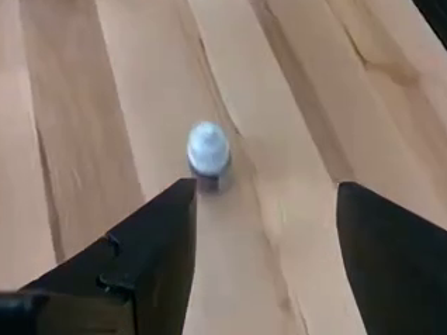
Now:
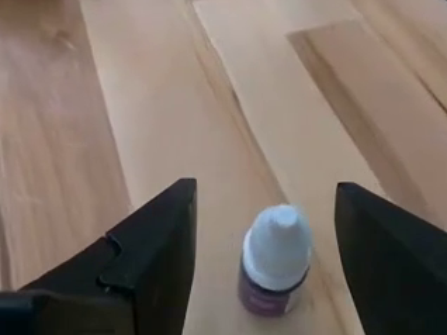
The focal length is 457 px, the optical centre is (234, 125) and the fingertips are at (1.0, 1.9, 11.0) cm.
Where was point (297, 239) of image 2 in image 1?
[217, 137]
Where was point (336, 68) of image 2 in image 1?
[282, 21]
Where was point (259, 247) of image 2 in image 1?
[196, 145]
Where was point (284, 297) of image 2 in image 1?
[217, 179]
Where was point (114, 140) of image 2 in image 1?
[113, 79]
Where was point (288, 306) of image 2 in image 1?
[221, 185]
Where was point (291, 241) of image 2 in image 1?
[215, 143]
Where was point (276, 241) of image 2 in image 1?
[207, 140]
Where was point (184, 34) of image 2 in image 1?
out of view
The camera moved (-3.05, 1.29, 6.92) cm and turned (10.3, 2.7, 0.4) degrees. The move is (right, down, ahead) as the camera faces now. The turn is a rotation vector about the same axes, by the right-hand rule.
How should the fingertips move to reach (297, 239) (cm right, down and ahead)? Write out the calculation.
In image 1: (217, 137)
Lens distortion: small
Without the rotation = (217, 137) rotated by (-10.3, -2.7, -0.4) degrees = (195, 221)
Disparity in x = 195 - 297 = -102 px
Pixels from centre = 195 - 234 = -39 px
Depth = (focal length * move right - pixels from centre * move ahead) / disparity = (457 * (-3.05) - (-39) * 6.92) / (-102) = (-1393.85 - (-269.88)) / (-102) = -1123.97 / (-102) = 11.0 cm
Right of the camera = (x - centre x) * depth / focal length = (297 - 234) * 11.0 / 457 = 1.5 cm
Down from the camera = (y - centre y) * depth / focal length = (239 - 125) * 11.0 / 457 = 2.7 cm
Offset = (right, down, depth) - fingertips = (1.5, 2.7, 11.0) - (1.0, 1.9, 11.0) = (0.5, 0.8, 0.0) cm
Would closing now pinch that exact spot? yes
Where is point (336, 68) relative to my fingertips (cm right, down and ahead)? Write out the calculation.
In image 1: (282, 21)
Lens distortion: small
Without the rotation = (282, 21) rotated by (-10.3, -2.7, -0.4) degrees = (259, 105)
Disparity in x = 259 - 336 = -77 px
Pixels from centre = 259 - 234 = 25 px
Depth = (focal length * move right - pixels from centre * move ahead) / disparity = (457 * (-3.05) - 25 * 6.92) / (-77) = (-1393.85 - 173) / (-77) = -1566.85 / (-77) = 20.3 cm
Right of the camera = (x - centre x) * depth / focal length = (336 - 234) * 20.3 / 457 = 4.5 cm
Down from the camera = (y - centre y) * depth / focal length = (68 - 125) * 20.3 / 457 = -2.5 cm
Offset = (right, down, depth) - fingertips = (4.5, -2.5, 20.3) - (1.0, 1.9, 11.0) = (3.5, -4.4, 9.3) cm
Would closing now pinch that exact spot? no
